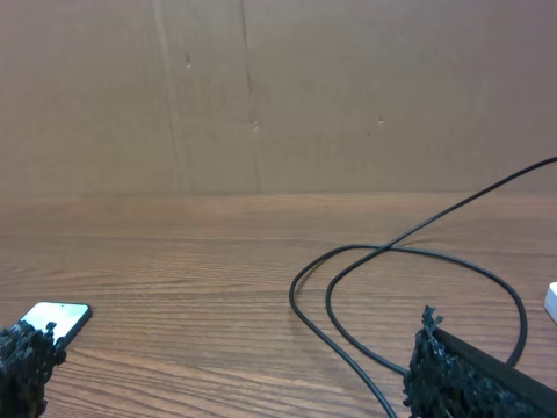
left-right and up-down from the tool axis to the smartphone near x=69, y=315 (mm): left 182, down 205
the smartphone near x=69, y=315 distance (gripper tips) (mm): 371
